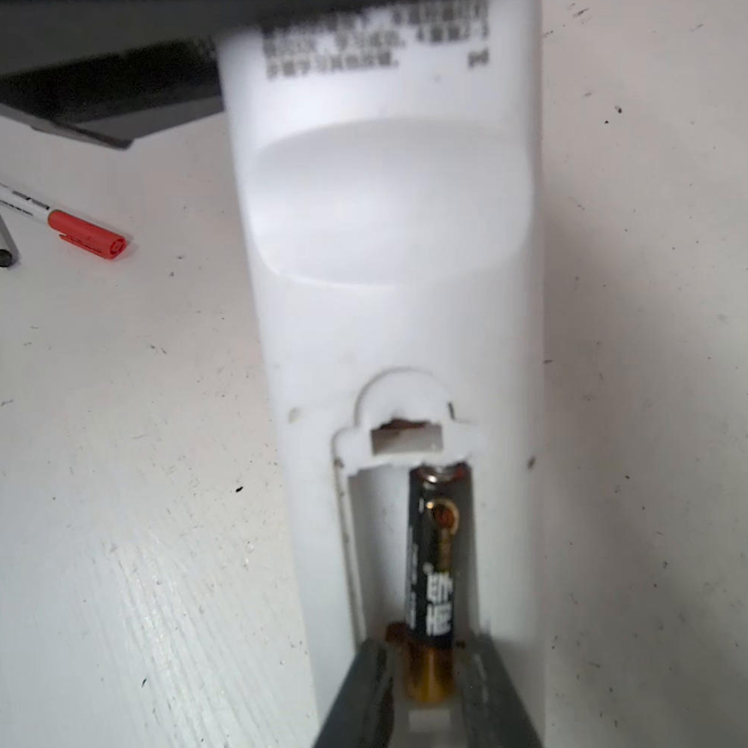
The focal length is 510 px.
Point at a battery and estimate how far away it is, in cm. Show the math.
Pixel: (437, 483)
Endpoints: (433, 703), (441, 466)
Apparent size = sqrt((441 - 433)^2 + (703 - 466)^2) = 237 px
True size: about 4.2 cm
Depth = focal length * true size / apparent size = 510 * 4.2 / 237 = 9.0 cm
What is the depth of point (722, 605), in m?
0.226
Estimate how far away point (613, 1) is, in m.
0.392
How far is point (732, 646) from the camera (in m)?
0.220
